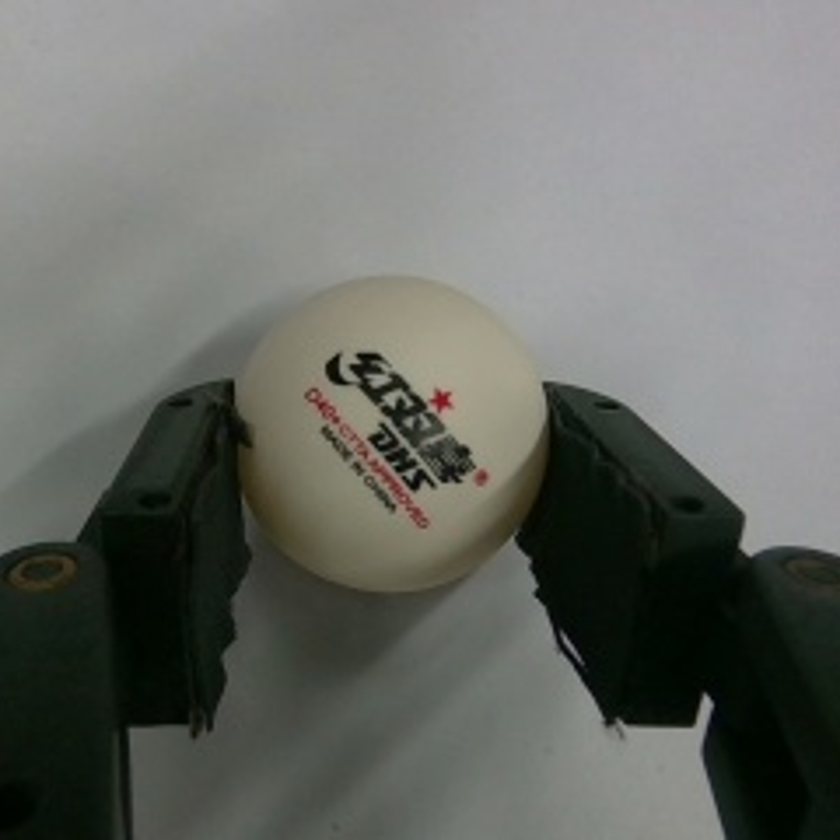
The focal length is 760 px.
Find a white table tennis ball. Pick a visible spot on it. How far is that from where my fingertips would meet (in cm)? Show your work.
Where the fingertips would meet: pixel (380, 471), depth ≈ 11.4 cm
White table tennis ball: pixel (390, 383), depth ≈ 7.2 cm
Ahead = object depth - fingertip depth = 7.2 - 11.4 = -4.2 cm
Right of the fingertips ≈ -0.3 cm
Down from the fingertips ≈ -1.1 cm
Straight-line distance = √(ahead² + right² + down²) = √((-4.2)² + (-0.3)² + (-1.1)²) = 4.4 cm
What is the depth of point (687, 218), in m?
0.126
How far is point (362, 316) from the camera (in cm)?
7.5
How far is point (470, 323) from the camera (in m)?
0.077
